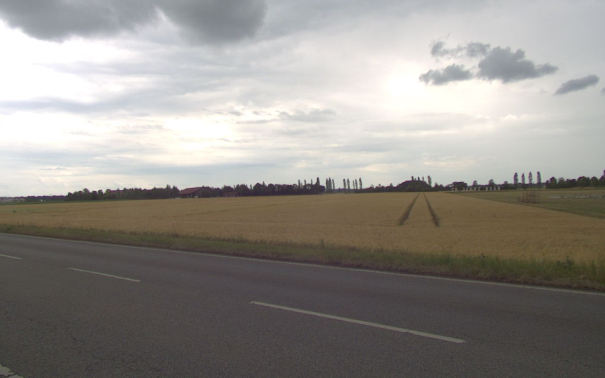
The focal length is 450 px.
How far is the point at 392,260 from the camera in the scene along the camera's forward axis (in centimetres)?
1043

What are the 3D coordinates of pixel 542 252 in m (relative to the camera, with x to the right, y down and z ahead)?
(6.84, 1.77, 13.51)

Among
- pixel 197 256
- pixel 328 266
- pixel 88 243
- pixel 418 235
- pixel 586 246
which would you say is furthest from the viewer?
pixel 418 235

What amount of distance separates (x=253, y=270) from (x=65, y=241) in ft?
40.7

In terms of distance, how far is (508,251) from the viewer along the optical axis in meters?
13.4

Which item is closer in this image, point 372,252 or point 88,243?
point 372,252

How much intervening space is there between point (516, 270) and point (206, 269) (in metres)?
6.37

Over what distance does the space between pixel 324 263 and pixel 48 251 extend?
946 cm

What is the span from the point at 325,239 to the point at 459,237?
5.02m

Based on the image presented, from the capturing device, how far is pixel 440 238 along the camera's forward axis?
56.6ft

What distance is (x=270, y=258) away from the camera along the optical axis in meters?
11.9

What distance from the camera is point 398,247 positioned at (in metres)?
14.7

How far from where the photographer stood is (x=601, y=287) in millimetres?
7791

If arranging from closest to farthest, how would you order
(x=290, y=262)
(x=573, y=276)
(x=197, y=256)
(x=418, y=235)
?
(x=573, y=276), (x=290, y=262), (x=197, y=256), (x=418, y=235)

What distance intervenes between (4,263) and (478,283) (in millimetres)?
11221

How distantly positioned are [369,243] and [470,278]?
22.0 feet

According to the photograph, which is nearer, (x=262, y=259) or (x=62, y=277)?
(x=62, y=277)

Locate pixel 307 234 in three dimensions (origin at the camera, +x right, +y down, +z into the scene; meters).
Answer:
(0.16, 1.89, 19.17)

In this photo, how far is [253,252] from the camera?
12.6 meters

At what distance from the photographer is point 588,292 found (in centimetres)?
746

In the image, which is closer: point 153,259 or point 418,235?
point 153,259

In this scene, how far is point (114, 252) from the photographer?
13.9 meters

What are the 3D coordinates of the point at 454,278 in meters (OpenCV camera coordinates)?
(2.86, 1.66, 8.80)
